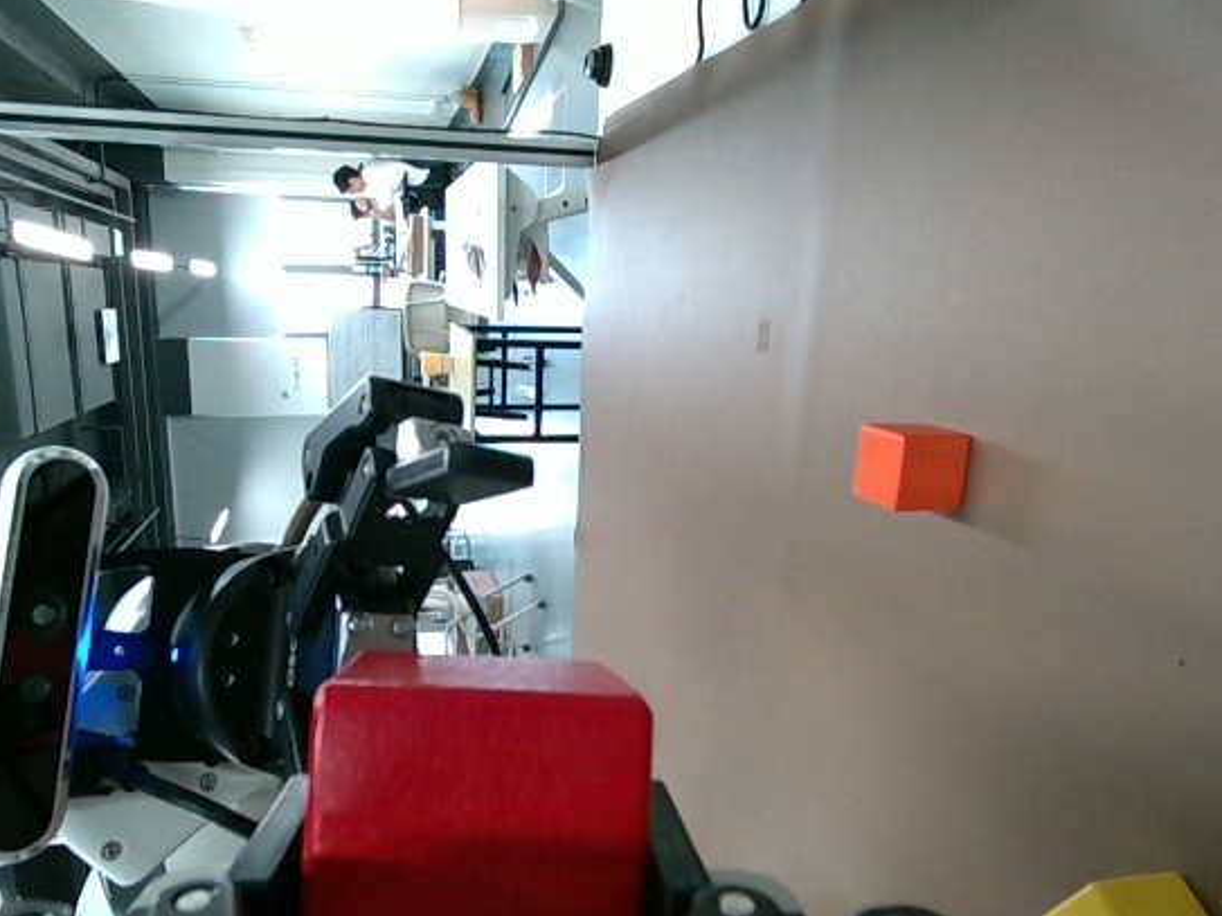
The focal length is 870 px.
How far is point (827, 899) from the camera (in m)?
0.722
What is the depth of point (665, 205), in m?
1.080
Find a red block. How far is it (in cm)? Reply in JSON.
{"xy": [475, 829], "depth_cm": 12.2}
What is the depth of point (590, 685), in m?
0.135
